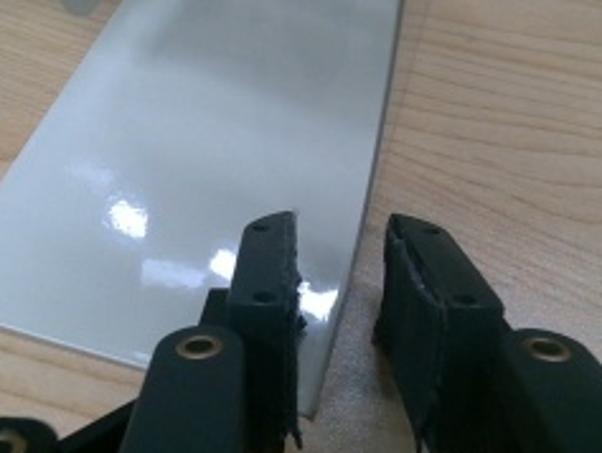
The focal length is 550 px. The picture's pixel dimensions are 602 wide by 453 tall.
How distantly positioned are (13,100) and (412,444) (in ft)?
0.43

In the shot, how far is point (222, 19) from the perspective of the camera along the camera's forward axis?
0.524 feet

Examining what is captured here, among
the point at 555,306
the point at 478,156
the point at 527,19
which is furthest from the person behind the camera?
the point at 527,19

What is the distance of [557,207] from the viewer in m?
0.12

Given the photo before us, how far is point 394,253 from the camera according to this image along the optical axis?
0.09 m

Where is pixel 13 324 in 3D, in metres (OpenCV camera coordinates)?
(-0.059, 0.020, 0.113)

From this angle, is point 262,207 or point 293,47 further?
point 293,47

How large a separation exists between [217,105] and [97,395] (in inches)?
2.99

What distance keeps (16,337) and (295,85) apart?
89mm

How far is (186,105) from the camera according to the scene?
0.14 metres

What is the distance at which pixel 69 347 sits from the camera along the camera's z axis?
0.360 feet

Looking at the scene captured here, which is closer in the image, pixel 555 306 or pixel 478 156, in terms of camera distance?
pixel 555 306

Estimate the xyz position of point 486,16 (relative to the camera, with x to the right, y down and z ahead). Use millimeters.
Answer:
(53, -60, 160)

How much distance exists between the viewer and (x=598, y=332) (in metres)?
0.11

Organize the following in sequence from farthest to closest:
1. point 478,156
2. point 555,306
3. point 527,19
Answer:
point 527,19 > point 478,156 > point 555,306

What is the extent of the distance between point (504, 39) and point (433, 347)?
11.3cm

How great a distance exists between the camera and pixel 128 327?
0.366 ft

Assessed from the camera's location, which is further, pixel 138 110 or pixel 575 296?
pixel 138 110

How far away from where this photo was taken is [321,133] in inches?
5.37

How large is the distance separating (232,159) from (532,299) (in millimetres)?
74

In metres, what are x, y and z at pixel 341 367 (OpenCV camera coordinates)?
(0.008, 0.027, 0.106)

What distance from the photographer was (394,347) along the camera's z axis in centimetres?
10.0
